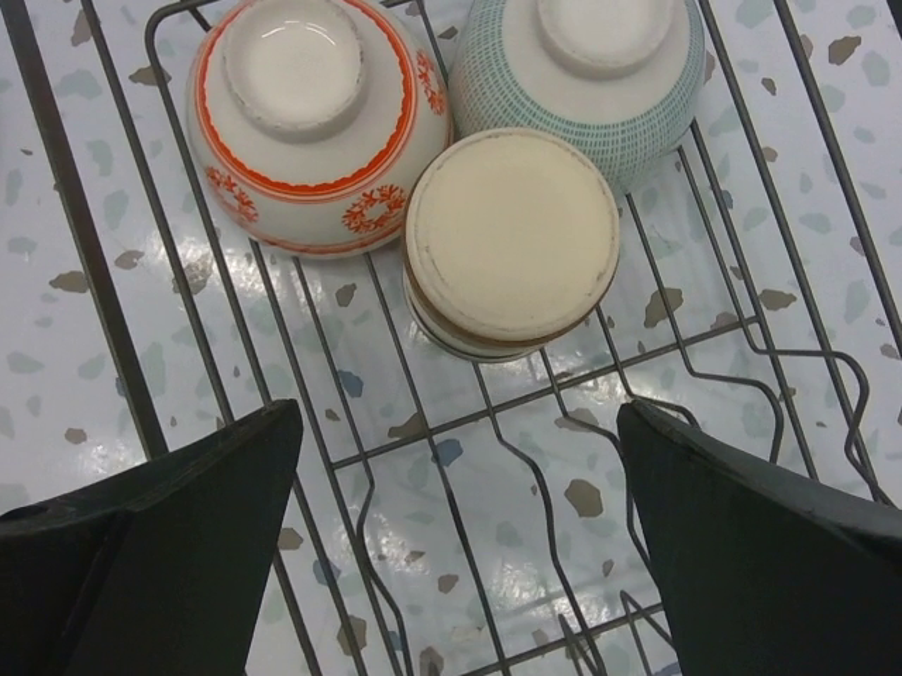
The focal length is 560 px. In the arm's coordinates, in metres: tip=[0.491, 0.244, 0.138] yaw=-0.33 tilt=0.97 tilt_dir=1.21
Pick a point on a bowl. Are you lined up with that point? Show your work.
Bowl: at (320, 119)
Spot straight below the gripper: (450, 406)
Error right in the picture ≈ -0.045 m
Error up in the picture ≈ 0.099 m
Picture right, in the arm's axes = (cos(yaw), sin(yaw)) = (cos(-0.33), sin(-0.33)) = (0.946, -0.324)
Picture up, in the arm's axes = (-sin(yaw), cos(yaw)) = (0.324, 0.946)
Move = error right × picture right + error up × picture up = -0.045 × (0.946, -0.324) + 0.099 × (0.324, 0.946) = (-0.010, 0.108) m
New position = tip + move = (0.491, 0.244) + (-0.010, 0.108) = (0.481, 0.352) m
Distance to move = √((-0.010)² + 0.108²) = 0.108 m
Lined up (within 0.02 m)? 0.108 ≥ 0.02, so no
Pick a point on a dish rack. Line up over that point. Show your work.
Dish rack: at (555, 379)
Spot straight below the gripper: (450, 406)
Error right in the picture ≈ 0.051 m
Error up in the picture ≈ 0.013 m
Picture right, in the arm's axes = (cos(yaw), sin(yaw)) = (cos(-0.33), sin(-0.33)) = (0.946, -0.324)
Picture up, in the arm's axes = (-sin(yaw), cos(yaw)) = (0.324, 0.946)
Move = error right × picture right + error up × picture up = 0.051 × (0.946, -0.324) + 0.013 × (0.324, 0.946) = (0.052, -0.004) m
New position = tip + move = (0.491, 0.244) + (0.052, -0.004) = (0.543, 0.240) m
Distance to move = √(0.052² + (-0.004)²) = 0.052 m
Lined up already (within 0.02 m)? 0.052 ≥ 0.02, so no
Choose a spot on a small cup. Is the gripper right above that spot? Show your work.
Small cup: at (512, 233)
Spot straight below the gripper: (450, 406)
Error right in the picture ≈ 0.017 m
Error up in the picture ≈ 0.052 m
Picture right, in the arm's axes = (cos(yaw), sin(yaw)) = (cos(-0.33), sin(-0.33)) = (0.946, -0.324)
Picture up, in the arm's axes = (-sin(yaw), cos(yaw)) = (0.324, 0.946)
Move = error right × picture right + error up × picture up = 0.017 × (0.946, -0.324) + 0.052 × (0.324, 0.946) = (0.033, 0.044) m
New position = tip + move = (0.491, 0.244) + (0.033, 0.044) = (0.524, 0.288) m
Distance to move = √(0.033² + 0.044²) = 0.055 m
Lined up (within 0.02 m)? 0.055 ≥ 0.02, so no
